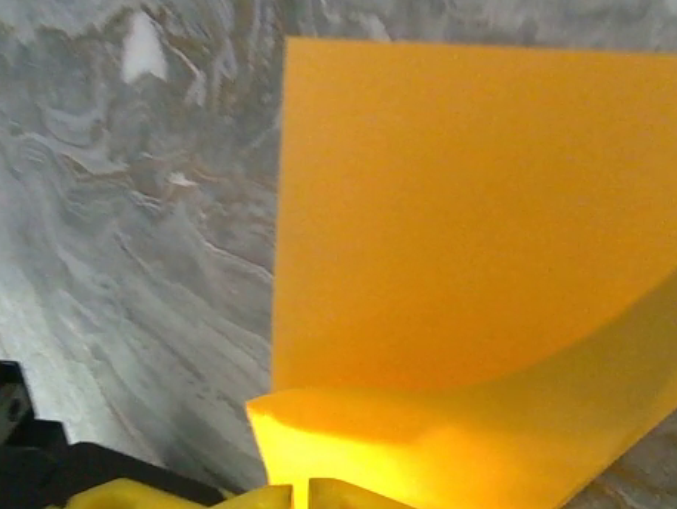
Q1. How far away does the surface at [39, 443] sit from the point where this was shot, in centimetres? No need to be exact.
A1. 15 cm

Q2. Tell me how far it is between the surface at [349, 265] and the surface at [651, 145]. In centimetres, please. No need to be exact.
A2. 5 cm

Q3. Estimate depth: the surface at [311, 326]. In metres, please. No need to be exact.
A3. 0.12 m

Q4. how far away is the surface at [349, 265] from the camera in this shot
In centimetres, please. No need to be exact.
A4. 11 cm

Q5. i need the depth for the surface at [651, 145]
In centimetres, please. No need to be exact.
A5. 8 cm

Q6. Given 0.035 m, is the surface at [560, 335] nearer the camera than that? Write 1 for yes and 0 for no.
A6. 0

